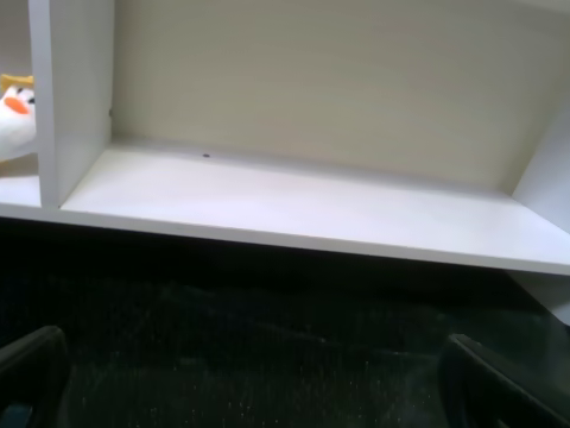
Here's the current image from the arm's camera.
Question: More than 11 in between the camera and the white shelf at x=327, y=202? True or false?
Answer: true

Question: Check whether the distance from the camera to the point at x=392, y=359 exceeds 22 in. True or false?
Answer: false

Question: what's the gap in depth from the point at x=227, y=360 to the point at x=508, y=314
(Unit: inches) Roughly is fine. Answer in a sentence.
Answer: Taking the point at x=227, y=360 as the reference, the point at x=508, y=314 is farther away by 6 in.

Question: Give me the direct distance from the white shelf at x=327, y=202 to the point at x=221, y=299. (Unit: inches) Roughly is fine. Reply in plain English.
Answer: Straight-line distance, the white shelf at x=327, y=202 to the point at x=221, y=299: 6 in.

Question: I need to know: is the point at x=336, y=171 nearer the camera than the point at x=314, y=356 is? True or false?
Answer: false

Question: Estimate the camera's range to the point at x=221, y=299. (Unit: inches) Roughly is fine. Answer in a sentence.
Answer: The z-distance from the camera to the point at x=221, y=299 is 14 in.

